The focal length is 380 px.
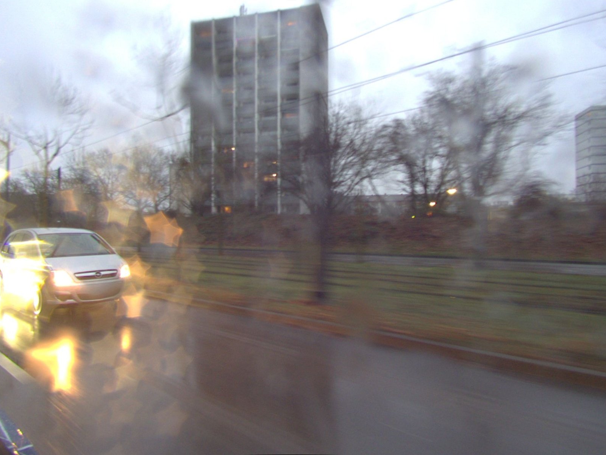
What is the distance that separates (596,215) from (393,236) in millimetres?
12092

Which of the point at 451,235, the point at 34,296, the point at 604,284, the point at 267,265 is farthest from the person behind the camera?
the point at 451,235

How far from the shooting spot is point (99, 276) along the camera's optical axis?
7678mm

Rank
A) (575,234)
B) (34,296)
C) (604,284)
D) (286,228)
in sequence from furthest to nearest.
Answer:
(286,228) → (575,234) → (604,284) → (34,296)

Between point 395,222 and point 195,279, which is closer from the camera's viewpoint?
point 195,279

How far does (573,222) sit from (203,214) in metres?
40.0

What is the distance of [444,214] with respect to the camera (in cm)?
2983

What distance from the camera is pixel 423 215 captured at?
30.6 m

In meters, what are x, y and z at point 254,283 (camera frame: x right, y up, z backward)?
(-1.26, -1.41, -9.80)

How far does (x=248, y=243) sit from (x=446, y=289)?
29.0 metres

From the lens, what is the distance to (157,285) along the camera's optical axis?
9.46 metres

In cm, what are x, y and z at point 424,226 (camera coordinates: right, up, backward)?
(881, 5, -2776)

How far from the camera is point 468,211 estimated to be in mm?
32600

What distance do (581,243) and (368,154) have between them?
15999 mm

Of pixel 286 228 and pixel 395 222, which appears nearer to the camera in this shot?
pixel 395 222

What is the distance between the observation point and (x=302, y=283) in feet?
32.6

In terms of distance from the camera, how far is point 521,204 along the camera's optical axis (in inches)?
1049

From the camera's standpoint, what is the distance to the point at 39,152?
53.1 feet

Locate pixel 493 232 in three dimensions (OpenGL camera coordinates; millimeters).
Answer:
(12107, -340, -24317)

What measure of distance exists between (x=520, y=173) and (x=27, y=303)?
82.1 feet

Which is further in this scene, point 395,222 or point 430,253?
point 395,222

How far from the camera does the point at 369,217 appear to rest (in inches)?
1280

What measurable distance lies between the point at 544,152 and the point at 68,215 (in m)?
75.9
